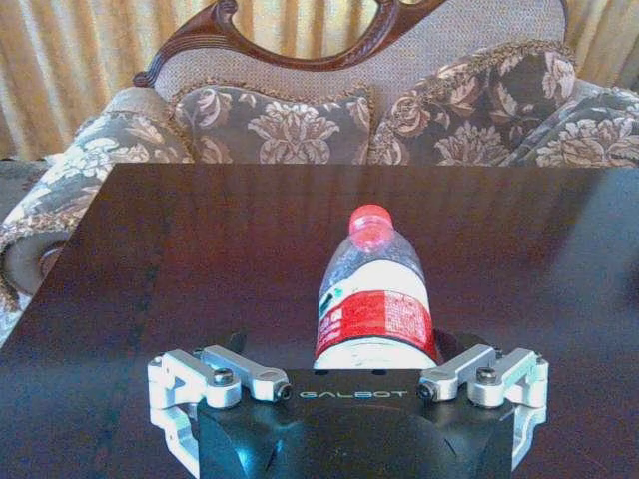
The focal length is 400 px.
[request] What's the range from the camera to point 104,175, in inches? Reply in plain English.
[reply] Roughly 33.3 inches.
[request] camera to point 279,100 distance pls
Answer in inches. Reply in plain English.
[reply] Somewhere near 53.2 inches.
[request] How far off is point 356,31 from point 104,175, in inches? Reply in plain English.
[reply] Approximately 59.9 inches.
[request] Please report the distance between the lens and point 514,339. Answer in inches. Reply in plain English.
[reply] 10.5 inches.
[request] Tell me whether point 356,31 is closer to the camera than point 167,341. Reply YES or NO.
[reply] NO.
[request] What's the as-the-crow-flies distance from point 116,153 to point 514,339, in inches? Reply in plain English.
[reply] It comes to 38.5 inches.
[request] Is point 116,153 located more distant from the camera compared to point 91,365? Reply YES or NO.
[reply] YES.
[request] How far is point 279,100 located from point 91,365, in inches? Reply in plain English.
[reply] They're about 49.6 inches apart.
